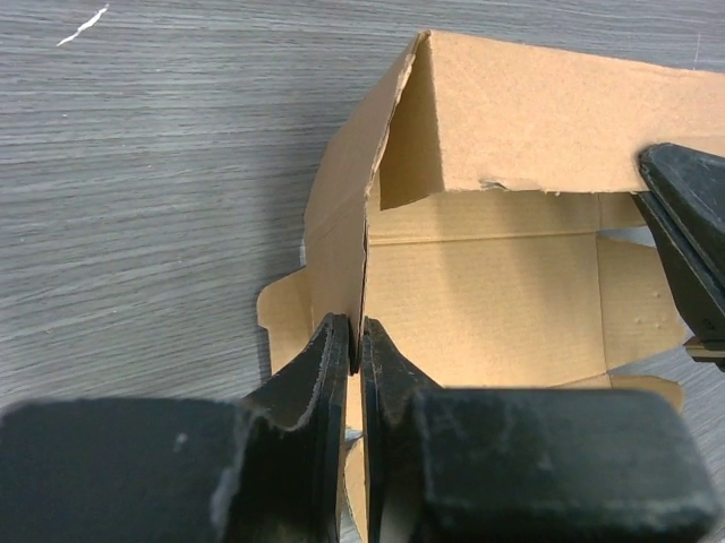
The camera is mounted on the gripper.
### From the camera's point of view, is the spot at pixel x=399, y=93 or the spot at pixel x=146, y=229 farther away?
The spot at pixel x=146, y=229 is further away.

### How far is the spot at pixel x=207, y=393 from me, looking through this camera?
About 18.2 centimetres from the camera.

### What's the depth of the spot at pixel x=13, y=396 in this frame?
It's roughly 15.4 centimetres from the lens.

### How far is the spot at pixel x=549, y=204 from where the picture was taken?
Maybe 26.7 centimetres.

